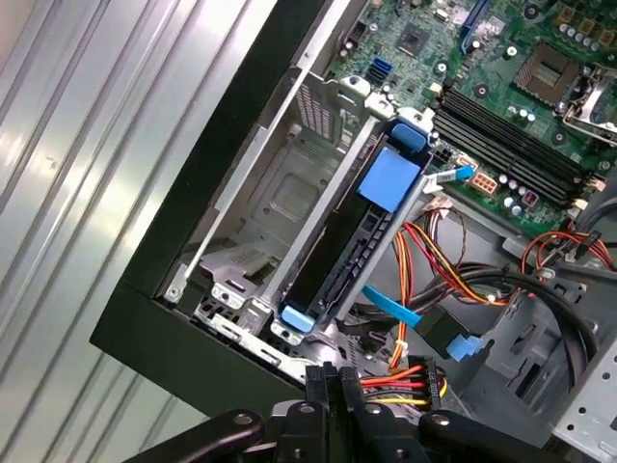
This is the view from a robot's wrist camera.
Quick one: the surface at <1, 262> or the black power connector seen at <431, 383>, which is farther out from the camera?
Options: the black power connector seen at <431, 383> | the surface at <1, 262>
the surface at <1, 262>
How far would I have to move to get from the disk seen at <339, 258> to the black power connector seen at <431, 383> in a straight line?
Options: 2.8 in | 4.8 in | 8.1 in
2.8 in
Depth of the surface at <82, 176> from the viewer?
Options: 14.1 in | 26.7 in
14.1 in
Note to self: check how much farther the surface at <1, 149> is from the camera than the surface at <601, 278>.
Options: 0.4 in | 4.1 in | 1.9 in | 0.9 in
4.1 in
Say the depth of the surface at <282, 287>.
Options: 34.6 in | 12.9 in | 21.1 in | 7.9 in
7.9 in
For this image, determine the depth of the disk seen at <339, 258>.
Options: 7.7 in | 16.0 in
7.7 in
The surface at <276, 30> and the surface at <418, 176>: how much farther off is the second one?
Options: 0.4 in | 0.6 in | 1.0 in
1.0 in
